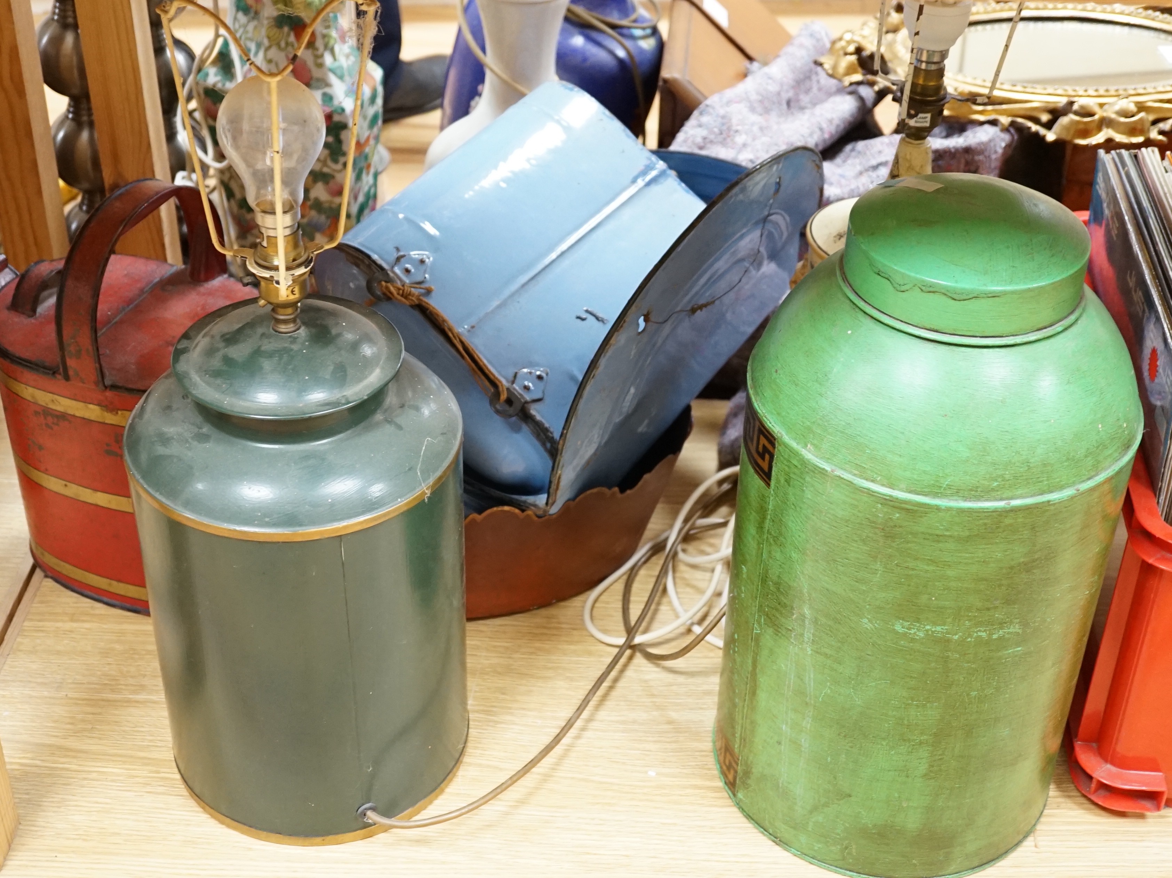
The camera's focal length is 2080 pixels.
Going by actual dimensions, which is the bigger object here, the domed lid of green canister seen at (967, 256) or the brass lamp fitting seen at (272, 268)?
domed lid of green canister
Please tell me whether the blue toleware coal scuttle seen at (573, 286) or the grey folded fabric is farther from the camera.
grey folded fabric
Please check if the blue toleware coal scuttle seen at (573, 286)'s width goes beyond 2 feet. Reply YES or NO.
NO.
With the gripper opened to 0.09 feet, will the brass lamp fitting seen at (272, 268) fit between the fingers? Reply YES or NO.
NO.
